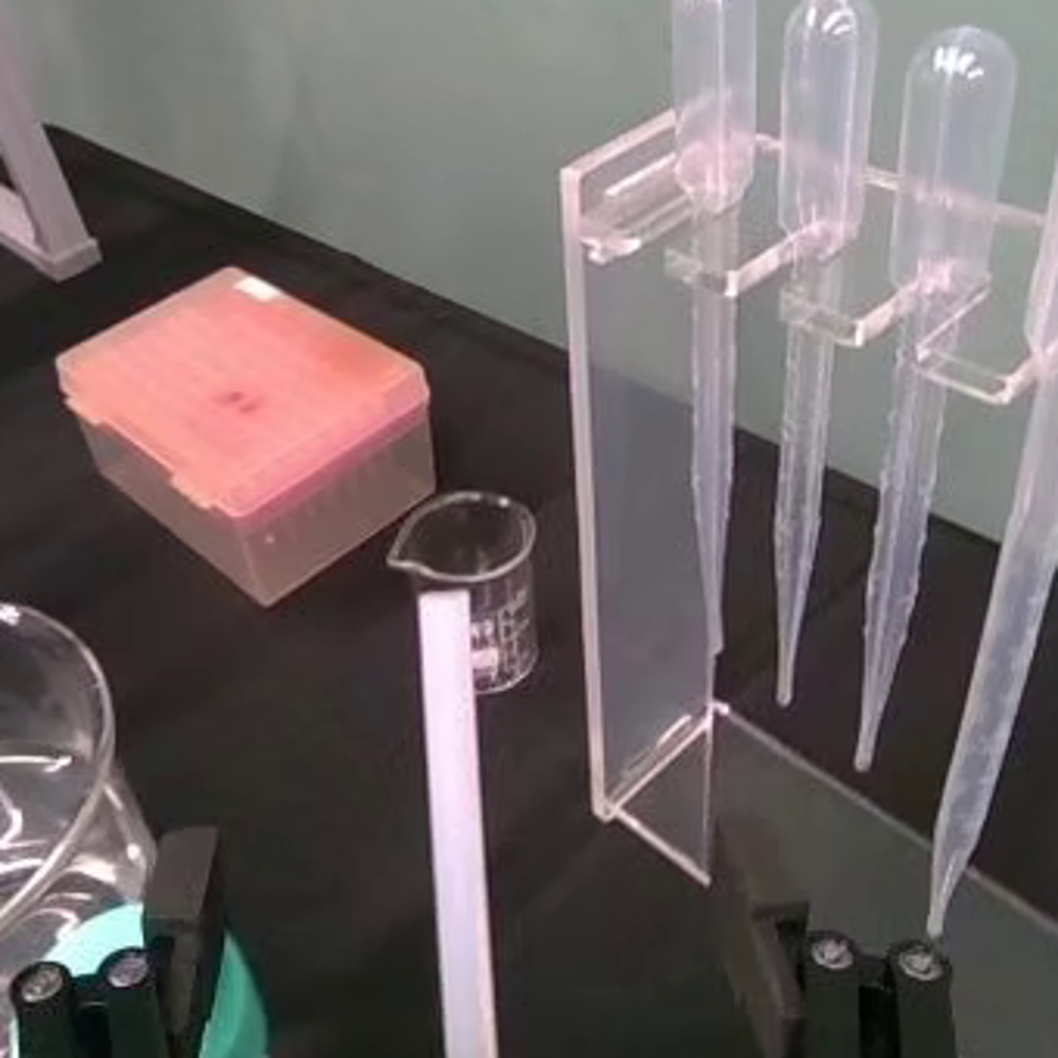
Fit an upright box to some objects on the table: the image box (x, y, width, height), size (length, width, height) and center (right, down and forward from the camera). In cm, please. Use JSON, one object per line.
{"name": "small glass beaker", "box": [389, 492, 149, 202], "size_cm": [4.1, 3.4, 4.7], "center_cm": [-1.6, 1.8, 36.9]}

